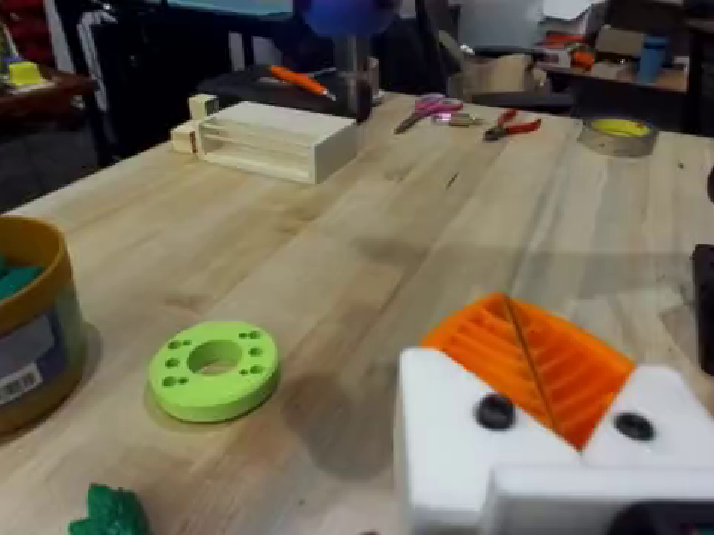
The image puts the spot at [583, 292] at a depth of four hundred eighty-seven millimetres.
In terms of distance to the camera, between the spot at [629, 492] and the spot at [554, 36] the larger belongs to the spot at [554, 36].
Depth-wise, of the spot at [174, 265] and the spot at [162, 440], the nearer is the spot at [162, 440].
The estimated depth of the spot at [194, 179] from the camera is six hundred ninety-two millimetres.
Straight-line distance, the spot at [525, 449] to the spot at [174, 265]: four hundred seventy-two millimetres.
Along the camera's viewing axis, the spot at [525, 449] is one hundred one millimetres out.
